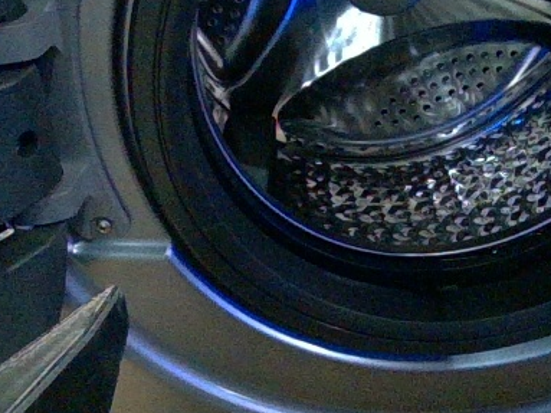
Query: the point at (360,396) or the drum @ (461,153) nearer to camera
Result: point at (360,396)
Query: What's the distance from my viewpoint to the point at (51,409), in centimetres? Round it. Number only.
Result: 8
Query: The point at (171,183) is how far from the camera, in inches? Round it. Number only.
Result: 12
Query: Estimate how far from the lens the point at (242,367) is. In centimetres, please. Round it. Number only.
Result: 38
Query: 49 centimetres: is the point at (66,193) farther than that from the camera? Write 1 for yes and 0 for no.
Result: 0
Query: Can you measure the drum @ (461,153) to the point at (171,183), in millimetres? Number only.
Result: 509
